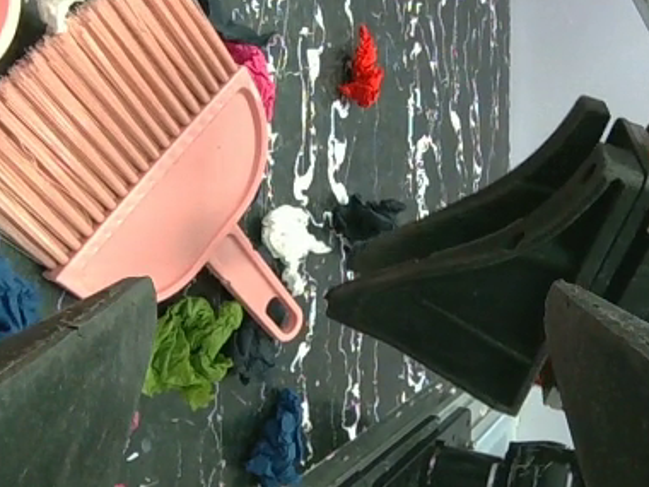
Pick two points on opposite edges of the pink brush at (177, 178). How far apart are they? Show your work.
True size ≈ 11.8 cm
Endpoints: (60, 284), (262, 104)
Size in the image = √((262 − 60)² + (284 − 104)²) = 271 px
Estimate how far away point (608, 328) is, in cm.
11.4
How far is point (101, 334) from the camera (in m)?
0.12
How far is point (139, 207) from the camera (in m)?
0.27
